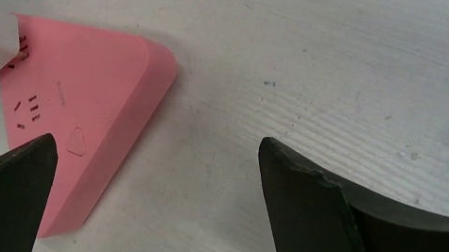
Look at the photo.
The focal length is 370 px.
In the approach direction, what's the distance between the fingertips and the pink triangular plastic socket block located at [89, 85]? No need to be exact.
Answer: roughly 6 cm
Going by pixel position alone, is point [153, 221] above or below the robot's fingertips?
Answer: below
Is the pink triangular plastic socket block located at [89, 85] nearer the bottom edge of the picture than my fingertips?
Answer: no
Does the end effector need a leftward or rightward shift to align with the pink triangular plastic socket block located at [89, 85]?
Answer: left
